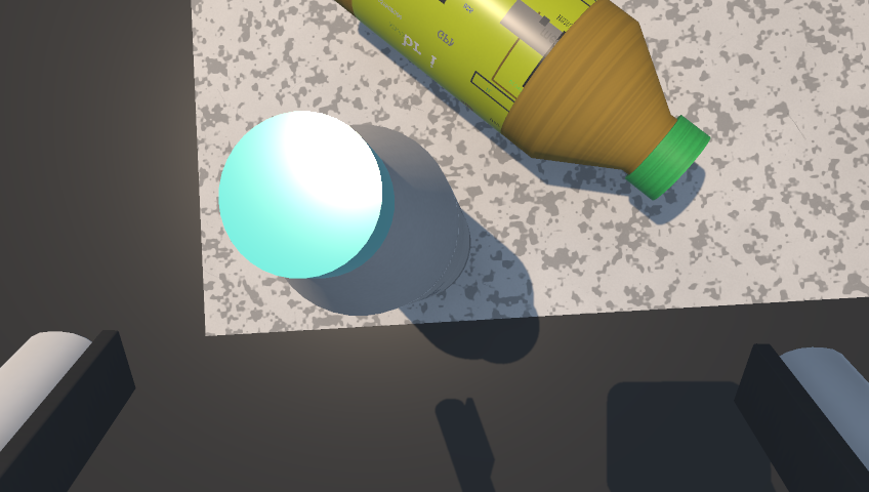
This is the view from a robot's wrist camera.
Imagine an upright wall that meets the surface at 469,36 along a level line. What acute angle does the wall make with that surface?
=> approx. 58 degrees
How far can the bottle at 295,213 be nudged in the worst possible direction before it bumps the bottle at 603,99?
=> approx. 0.03 meters
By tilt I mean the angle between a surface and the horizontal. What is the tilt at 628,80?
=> approx. 32 degrees
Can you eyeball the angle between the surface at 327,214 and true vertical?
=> approx. 90 degrees
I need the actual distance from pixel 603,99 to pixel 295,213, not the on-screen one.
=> approx. 0.13 meters
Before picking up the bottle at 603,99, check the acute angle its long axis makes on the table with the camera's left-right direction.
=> approx. 40 degrees
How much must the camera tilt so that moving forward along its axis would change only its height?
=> approx. 6 degrees
